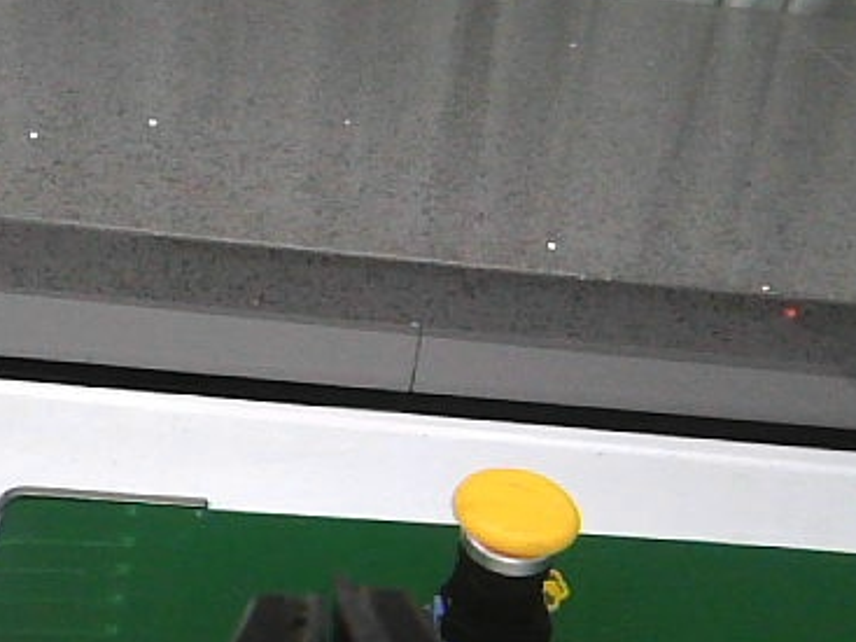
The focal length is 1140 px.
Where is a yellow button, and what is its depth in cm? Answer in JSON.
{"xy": [511, 512], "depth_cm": 33.2}
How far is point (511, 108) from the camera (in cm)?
79.5
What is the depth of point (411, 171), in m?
0.68
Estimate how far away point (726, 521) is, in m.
0.58
